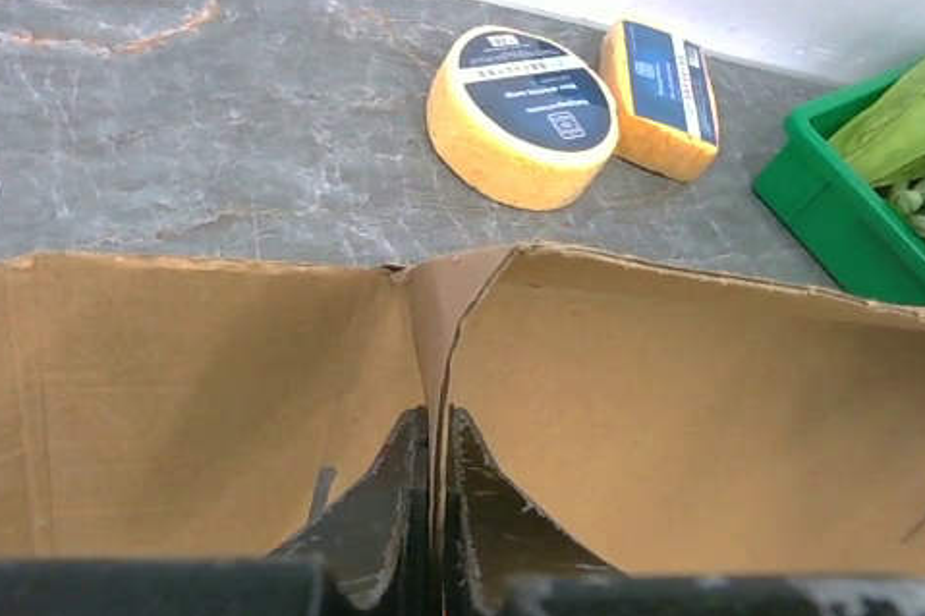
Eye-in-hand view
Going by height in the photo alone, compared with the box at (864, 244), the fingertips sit lower.
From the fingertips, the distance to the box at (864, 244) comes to 16.3 inches.
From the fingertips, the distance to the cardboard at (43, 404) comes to 3.1 inches.
